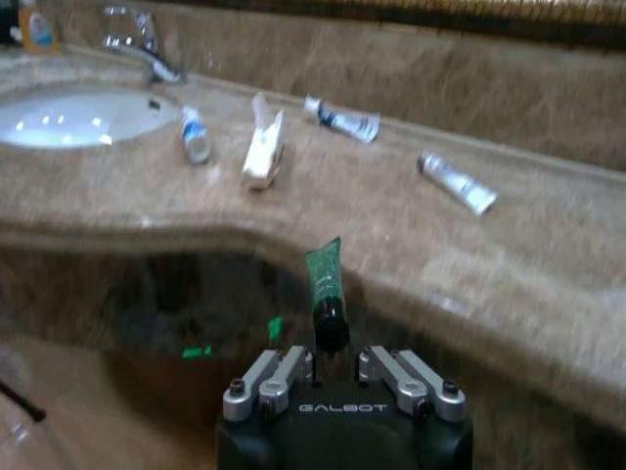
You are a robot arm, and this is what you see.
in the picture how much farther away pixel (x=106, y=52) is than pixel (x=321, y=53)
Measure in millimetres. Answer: 317
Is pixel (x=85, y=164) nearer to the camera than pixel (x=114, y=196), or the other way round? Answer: pixel (x=114, y=196)
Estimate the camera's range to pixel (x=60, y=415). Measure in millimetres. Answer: 1074
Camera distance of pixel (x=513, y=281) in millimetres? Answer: 320
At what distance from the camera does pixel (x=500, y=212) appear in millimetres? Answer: 406
